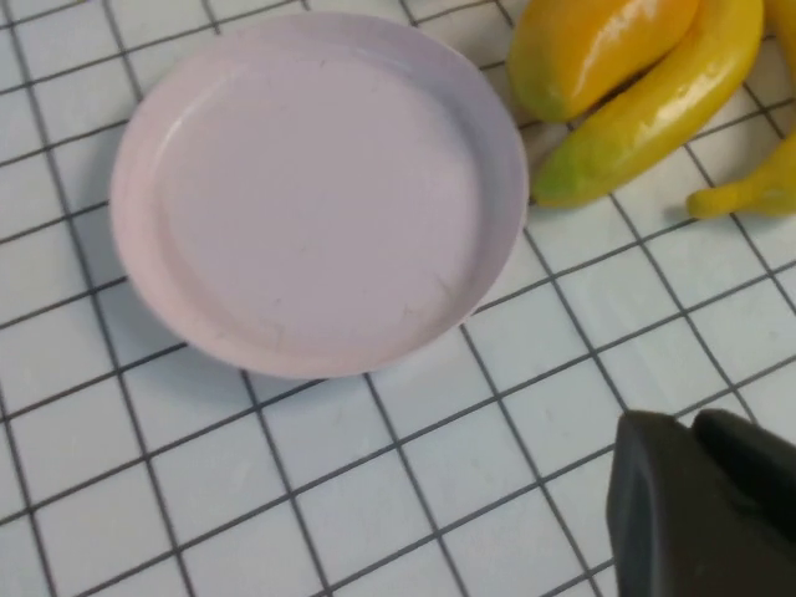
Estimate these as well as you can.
estimated depth of the pink plate: 34.6 cm
width of the pink plate in scene: 18.2 cm
